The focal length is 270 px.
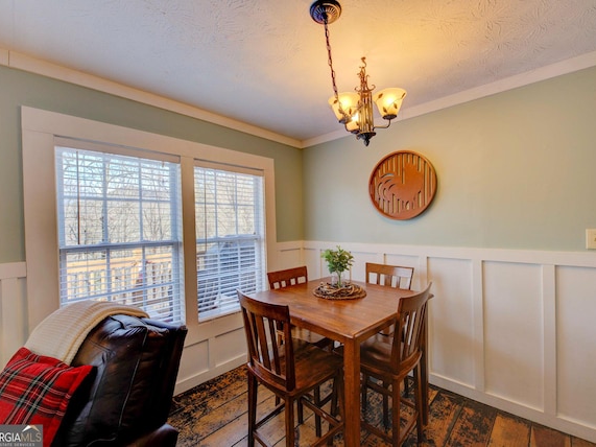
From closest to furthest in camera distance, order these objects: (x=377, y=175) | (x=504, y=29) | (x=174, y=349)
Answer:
(x=174, y=349), (x=504, y=29), (x=377, y=175)

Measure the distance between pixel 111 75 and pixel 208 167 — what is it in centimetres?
91

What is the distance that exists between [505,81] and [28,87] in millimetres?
3175

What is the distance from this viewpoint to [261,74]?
1.87 m

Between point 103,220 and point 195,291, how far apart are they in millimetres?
887

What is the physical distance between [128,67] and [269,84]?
0.92 m

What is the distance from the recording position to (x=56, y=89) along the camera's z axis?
1.82m

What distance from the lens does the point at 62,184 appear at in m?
1.85

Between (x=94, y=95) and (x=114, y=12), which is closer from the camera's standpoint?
(x=114, y=12)

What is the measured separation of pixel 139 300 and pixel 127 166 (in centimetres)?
102

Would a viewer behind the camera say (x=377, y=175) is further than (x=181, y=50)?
Yes

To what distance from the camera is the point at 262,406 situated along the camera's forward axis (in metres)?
2.09

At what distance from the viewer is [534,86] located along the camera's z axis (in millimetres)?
1794

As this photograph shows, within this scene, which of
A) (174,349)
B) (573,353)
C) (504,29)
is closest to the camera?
(174,349)

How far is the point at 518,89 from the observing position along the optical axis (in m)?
1.86

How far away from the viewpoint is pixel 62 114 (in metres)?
1.82

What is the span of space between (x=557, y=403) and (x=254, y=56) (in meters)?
3.01

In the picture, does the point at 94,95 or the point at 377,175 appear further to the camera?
the point at 377,175

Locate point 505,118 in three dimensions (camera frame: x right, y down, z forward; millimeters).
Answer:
(1536, -773, 1916)

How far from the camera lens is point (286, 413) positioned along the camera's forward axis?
140 centimetres

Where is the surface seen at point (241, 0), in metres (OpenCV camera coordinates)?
(-0.25, -1.02, 1.25)

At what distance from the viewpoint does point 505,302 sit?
1926 millimetres

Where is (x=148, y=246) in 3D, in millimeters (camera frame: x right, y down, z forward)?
(-1176, 187, 2200)
